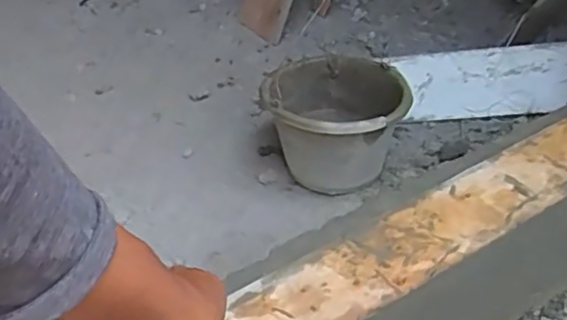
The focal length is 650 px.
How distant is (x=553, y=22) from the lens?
1.31 m

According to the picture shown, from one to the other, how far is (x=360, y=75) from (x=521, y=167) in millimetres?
412

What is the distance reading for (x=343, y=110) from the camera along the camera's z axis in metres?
1.10

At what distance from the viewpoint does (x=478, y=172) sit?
705 millimetres

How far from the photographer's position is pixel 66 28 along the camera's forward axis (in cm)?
158.0

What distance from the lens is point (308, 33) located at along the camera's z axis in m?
1.49

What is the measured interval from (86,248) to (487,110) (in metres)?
0.94

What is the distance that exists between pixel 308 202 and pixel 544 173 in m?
0.42

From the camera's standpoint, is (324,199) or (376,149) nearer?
(376,149)

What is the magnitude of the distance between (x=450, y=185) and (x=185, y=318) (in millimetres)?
369

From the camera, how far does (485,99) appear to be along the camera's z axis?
1153 millimetres

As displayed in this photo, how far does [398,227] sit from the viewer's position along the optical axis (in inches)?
25.40

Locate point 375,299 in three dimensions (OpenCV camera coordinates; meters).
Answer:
(0.081, 0.123, 0.572)

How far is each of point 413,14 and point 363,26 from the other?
148 millimetres

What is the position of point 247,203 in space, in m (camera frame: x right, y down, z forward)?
(-0.057, 0.069, 1.038)

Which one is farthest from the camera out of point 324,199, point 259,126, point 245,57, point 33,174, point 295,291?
point 245,57

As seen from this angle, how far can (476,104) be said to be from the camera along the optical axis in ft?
3.79

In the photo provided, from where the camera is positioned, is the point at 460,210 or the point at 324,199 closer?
the point at 460,210

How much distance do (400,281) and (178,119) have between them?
74.0 cm

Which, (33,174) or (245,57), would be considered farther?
(245,57)

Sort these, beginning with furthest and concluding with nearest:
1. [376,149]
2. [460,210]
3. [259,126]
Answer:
[259,126] > [376,149] > [460,210]

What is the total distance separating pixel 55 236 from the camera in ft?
1.06

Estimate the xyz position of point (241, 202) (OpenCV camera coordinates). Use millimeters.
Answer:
(-68, 68, 1039)
